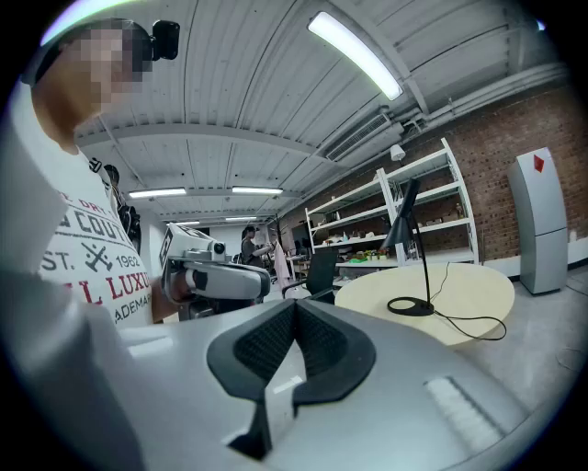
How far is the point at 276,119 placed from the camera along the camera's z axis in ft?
5.26

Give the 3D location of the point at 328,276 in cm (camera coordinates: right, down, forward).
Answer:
(30.0, 41.3, 128.6)

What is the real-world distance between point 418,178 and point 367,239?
130.0 centimetres

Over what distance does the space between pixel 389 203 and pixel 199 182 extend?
375.1cm

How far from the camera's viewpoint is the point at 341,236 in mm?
2764

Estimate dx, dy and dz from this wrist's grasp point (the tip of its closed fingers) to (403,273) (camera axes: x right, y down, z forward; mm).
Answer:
(782, 241, 742)

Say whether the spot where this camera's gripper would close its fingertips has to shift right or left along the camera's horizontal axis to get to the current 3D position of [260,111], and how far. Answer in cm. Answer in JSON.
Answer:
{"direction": "left", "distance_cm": 46.6}

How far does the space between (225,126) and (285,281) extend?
2531 mm

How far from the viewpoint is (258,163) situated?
2.57m

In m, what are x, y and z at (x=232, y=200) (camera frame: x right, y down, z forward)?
(-2.034, -1.053, 4.118)

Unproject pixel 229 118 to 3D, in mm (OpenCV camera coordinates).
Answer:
(-890, -1508, 1409)

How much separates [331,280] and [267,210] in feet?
14.88

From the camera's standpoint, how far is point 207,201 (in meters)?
3.81

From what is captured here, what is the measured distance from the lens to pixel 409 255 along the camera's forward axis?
164.1 cm

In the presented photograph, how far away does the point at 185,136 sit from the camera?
1296mm

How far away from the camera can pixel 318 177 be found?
3585 millimetres

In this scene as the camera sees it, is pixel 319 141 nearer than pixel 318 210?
Yes

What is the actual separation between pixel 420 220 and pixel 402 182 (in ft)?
2.23

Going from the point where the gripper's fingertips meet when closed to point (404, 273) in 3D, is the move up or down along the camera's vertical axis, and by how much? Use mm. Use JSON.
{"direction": "down", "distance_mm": 240}

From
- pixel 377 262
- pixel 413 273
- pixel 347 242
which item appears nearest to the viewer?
pixel 413 273

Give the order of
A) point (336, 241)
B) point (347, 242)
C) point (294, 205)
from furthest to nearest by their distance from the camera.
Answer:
point (294, 205), point (336, 241), point (347, 242)

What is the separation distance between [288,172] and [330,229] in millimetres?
1772

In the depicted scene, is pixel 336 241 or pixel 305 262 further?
pixel 305 262

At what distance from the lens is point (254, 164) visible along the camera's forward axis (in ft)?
8.41

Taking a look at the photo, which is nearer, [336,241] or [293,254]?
[336,241]

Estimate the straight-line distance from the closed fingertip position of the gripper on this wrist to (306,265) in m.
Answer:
4.15

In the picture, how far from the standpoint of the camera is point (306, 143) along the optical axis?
7.308 feet
